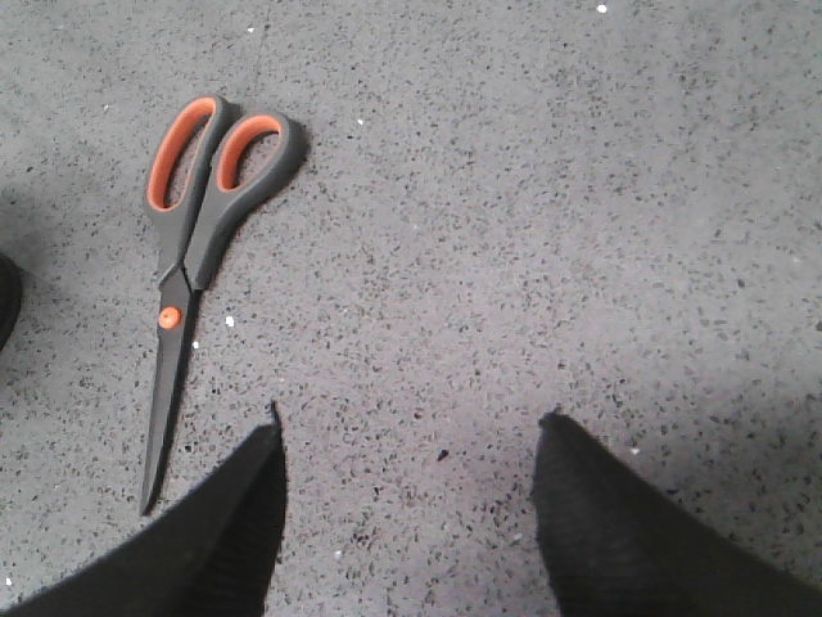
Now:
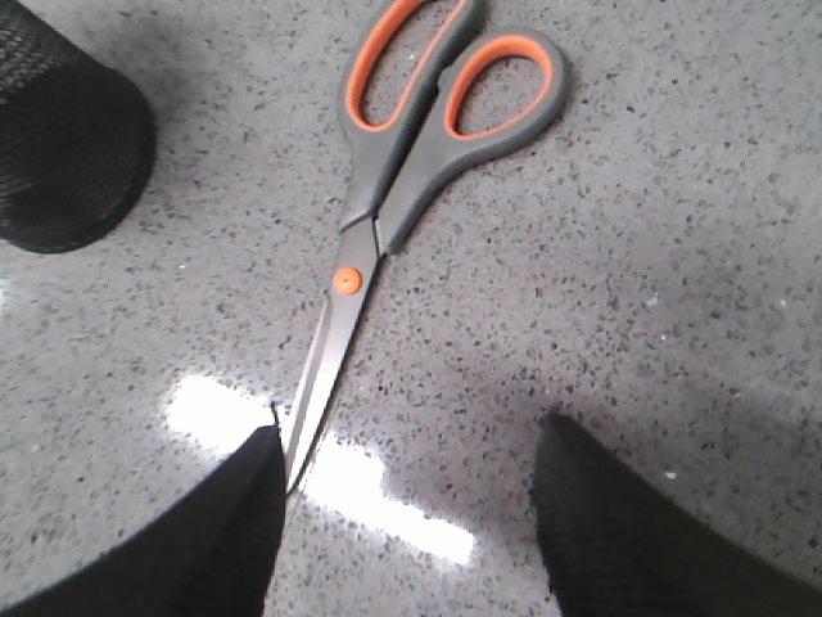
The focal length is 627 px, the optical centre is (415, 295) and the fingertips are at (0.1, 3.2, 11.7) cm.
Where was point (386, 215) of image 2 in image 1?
[190, 262]
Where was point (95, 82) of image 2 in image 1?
out of view
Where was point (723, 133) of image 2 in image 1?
[413, 127]
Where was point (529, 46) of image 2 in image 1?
[265, 120]
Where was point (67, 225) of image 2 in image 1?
out of view
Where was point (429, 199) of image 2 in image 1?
[223, 242]
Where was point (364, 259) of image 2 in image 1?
[179, 298]
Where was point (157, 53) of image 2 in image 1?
[18, 227]
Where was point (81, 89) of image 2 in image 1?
out of view
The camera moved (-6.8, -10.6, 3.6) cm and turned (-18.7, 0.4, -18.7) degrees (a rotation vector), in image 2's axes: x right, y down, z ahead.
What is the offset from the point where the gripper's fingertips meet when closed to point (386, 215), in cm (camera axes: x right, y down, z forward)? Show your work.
Same point in image 1: (190, 262)
Lens distortion: small
Corrected for the turn = (190, 262) rotated by (18.7, -0.4, 18.7) degrees = (224, -33)
Disparity in y = -33 − 215 = -248 px
Pixels from centre = -33 − 295 = -328 px
Depth = (focal length × move down − pixels from centre × move ahead) ÷ disparity = (627 × (-10.6) − (-328) × 3.6) ÷ (-248) = (-6646.2 − (-1180.8)) ÷ (-248) = -5465.4 ÷ (-248) = 22.0 cm
Right of the camera = (x − centre x) × depth ÷ focal length = (386 − 415) × 22.0 ÷ 627 = -1.0 cm
Down from the camera = (y − centre y) × depth ÷ focal length = (215 − 295) × 22.0 ÷ 627 = -2.8 cm
Offset = (right, down, depth) − fingertips = (-1.0, -2.8, 22.0) − (0.1, 3.2, 11.7) = (-1.1, -6.0, 10.3) cm
Between the fingers? no
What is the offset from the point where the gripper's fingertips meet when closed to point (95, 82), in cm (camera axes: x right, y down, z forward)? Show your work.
Same point in image 1: out of view, so can't triangulate
Estimated depth ≈ 23.4 cm
Right of the camera ≈ -11.8 cm
Down from the camera ≈ -7.8 cm
Offset = (right, down, depth) − fingertips = (-11.8, -7.8, 23.4) − (0.1, 3.2, 11.7) = (-11.9, -11.0, 11.7) cm
Between the fingers? no
